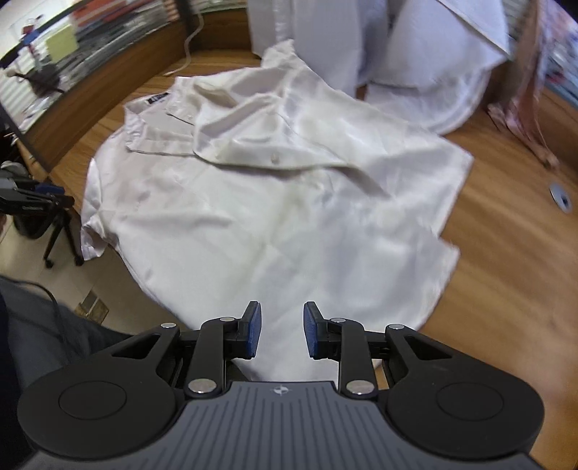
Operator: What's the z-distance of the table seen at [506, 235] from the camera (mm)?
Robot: 290
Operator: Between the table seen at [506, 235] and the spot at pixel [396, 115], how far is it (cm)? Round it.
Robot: 27
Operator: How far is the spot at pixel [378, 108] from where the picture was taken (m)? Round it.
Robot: 0.42
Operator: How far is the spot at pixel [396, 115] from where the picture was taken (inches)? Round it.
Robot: 16
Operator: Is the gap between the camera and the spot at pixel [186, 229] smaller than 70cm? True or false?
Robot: true
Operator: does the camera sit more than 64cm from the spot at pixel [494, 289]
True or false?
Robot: false
